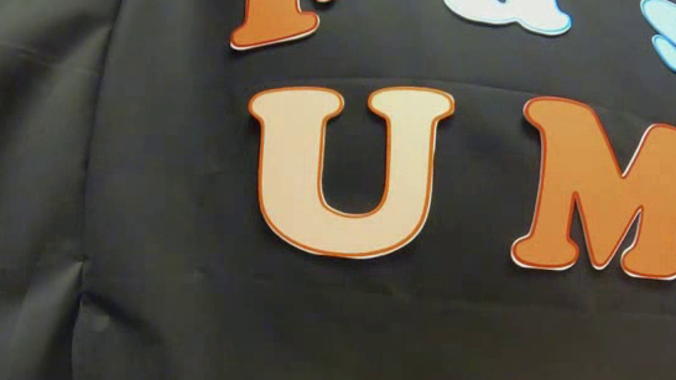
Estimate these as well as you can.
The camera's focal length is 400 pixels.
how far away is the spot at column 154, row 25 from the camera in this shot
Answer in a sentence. The spot at column 154, row 25 lies at roughly 78.9 centimetres from the camera.
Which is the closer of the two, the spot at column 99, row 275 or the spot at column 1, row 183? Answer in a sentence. Between the spot at column 99, row 275 and the spot at column 1, row 183, the lens is nearest to the spot at column 1, row 183.
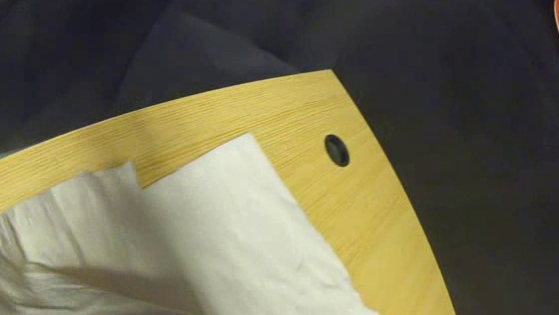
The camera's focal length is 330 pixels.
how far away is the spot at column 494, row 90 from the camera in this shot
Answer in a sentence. The spot at column 494, row 90 lies at roughly 40.4 centimetres from the camera.
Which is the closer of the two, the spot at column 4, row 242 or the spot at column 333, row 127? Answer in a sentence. Between the spot at column 4, row 242 and the spot at column 333, row 127, the lens is nearest to the spot at column 4, row 242.
